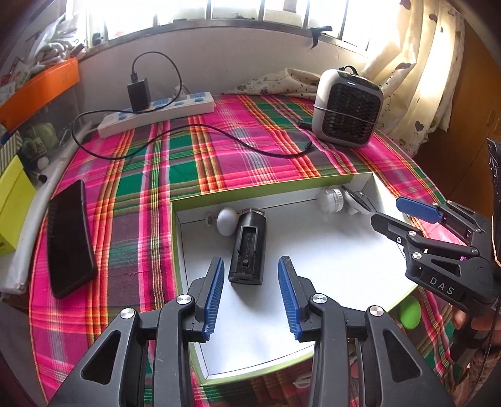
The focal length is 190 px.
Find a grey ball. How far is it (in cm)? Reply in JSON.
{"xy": [226, 220], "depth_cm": 16.2}
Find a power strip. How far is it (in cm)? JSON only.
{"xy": [156, 114], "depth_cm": 30.8}
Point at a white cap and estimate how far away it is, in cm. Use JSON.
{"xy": [328, 200], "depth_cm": 18.7}
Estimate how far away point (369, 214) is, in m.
0.208
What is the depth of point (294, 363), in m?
0.092
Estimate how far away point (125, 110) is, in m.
0.312
